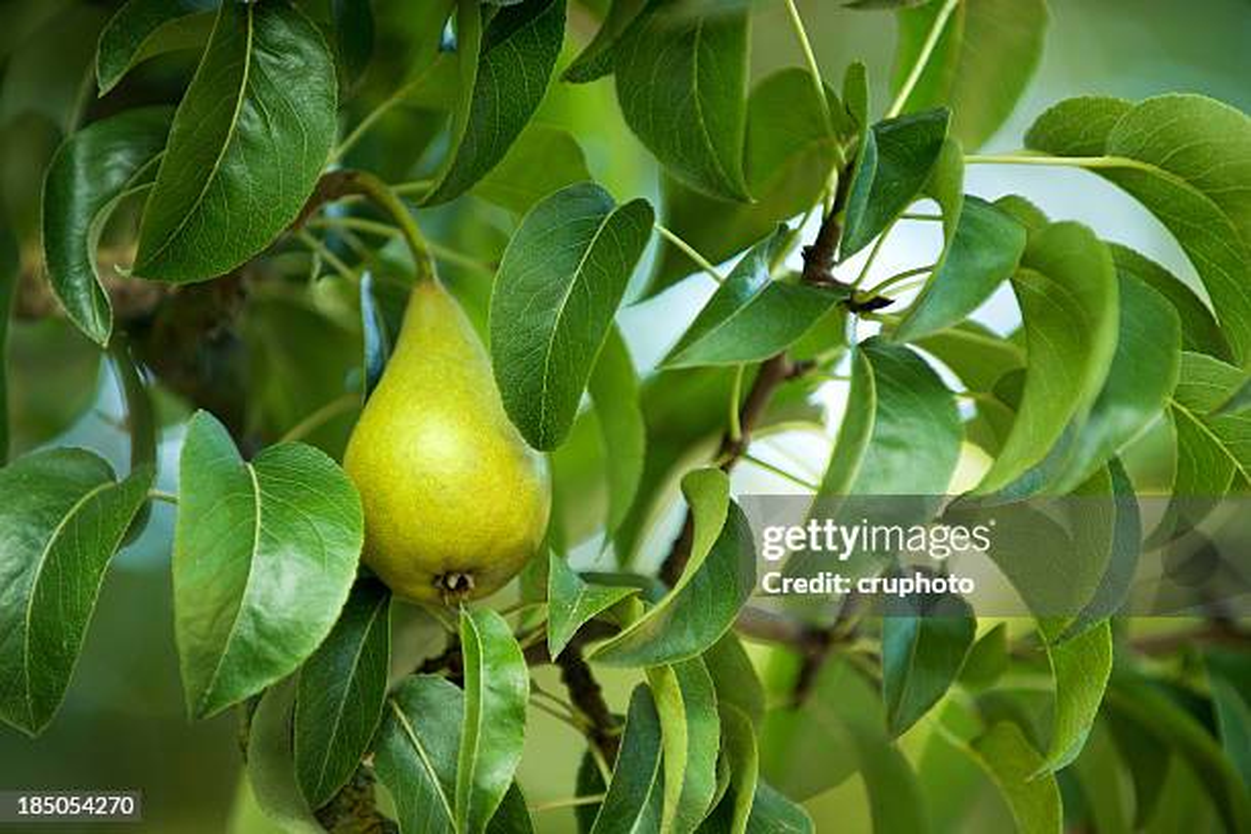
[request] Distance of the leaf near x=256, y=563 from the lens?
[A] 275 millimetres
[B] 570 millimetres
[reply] [B] 570 millimetres
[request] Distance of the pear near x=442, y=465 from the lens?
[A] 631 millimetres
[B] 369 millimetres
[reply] [A] 631 millimetres
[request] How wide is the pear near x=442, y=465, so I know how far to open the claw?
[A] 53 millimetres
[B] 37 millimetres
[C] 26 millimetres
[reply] [A] 53 millimetres
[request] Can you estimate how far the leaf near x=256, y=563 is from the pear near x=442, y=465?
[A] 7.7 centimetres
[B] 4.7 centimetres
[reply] [A] 7.7 centimetres
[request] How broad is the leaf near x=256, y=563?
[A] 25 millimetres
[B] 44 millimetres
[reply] [B] 44 millimetres
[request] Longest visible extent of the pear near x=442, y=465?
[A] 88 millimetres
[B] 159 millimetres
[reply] [A] 88 millimetres
